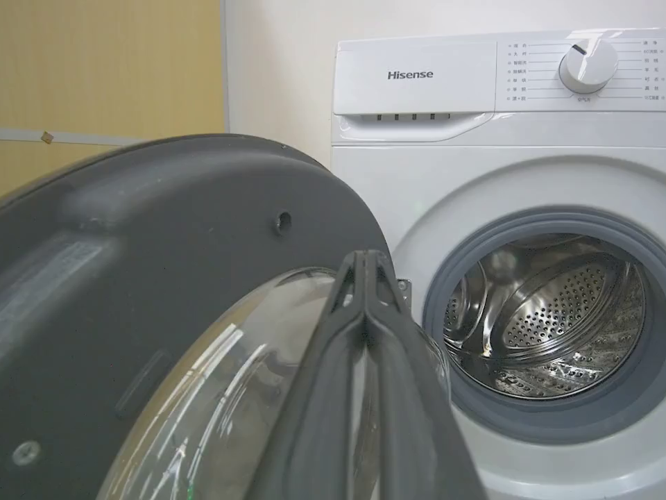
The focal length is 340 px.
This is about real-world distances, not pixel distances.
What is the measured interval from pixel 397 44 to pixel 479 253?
28.6 centimetres

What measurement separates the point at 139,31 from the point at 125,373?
2.862 ft

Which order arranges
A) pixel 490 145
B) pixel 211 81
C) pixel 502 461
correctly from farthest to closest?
pixel 211 81 → pixel 502 461 → pixel 490 145

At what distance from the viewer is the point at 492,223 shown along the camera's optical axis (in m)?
0.418

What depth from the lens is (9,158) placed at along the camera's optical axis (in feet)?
1.946

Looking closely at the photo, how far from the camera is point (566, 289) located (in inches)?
28.58

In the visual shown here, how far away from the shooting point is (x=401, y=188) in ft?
1.422

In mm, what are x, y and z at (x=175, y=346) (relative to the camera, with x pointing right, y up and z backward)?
(-82, -51, -189)

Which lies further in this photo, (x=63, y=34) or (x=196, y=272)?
(x=63, y=34)

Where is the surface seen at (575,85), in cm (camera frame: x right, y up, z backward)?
(26.8, 18.3, -33.9)

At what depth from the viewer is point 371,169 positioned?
1.449 ft

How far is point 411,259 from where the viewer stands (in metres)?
0.460

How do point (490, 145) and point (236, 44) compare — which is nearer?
point (490, 145)

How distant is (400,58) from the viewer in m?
0.410

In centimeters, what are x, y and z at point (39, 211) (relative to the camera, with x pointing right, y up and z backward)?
(-11.4, 1.5, -14.2)

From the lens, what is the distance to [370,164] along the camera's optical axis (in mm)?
441

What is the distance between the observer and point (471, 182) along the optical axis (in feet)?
1.339

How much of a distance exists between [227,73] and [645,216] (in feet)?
3.616

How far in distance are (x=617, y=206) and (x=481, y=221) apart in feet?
0.520

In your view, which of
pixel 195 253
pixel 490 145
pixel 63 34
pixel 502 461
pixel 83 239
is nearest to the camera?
pixel 83 239

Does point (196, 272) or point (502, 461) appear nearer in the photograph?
point (196, 272)

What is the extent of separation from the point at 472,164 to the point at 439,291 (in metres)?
0.174

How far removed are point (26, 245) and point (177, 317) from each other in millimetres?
74
